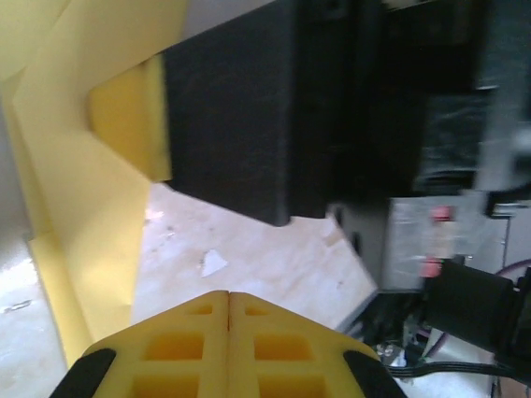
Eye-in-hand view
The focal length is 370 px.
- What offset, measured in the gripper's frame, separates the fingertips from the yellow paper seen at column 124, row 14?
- Roughly 1.4 inches left, 2.6 inches up and 2.6 inches forward.
